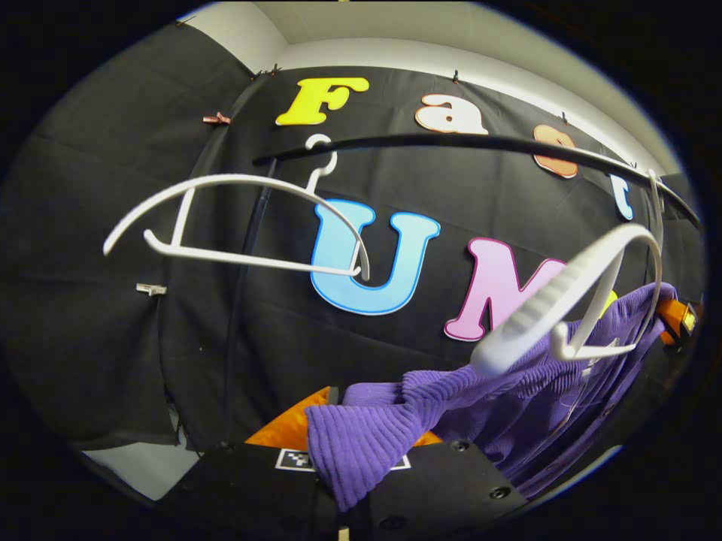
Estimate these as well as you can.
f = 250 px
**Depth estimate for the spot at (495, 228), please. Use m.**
0.566 m

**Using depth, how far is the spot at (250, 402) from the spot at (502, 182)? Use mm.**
1148 mm

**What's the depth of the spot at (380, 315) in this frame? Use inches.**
23.9 in

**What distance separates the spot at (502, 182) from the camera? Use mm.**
565 mm

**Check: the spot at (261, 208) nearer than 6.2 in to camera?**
No

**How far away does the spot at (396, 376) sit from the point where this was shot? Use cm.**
60.8 cm

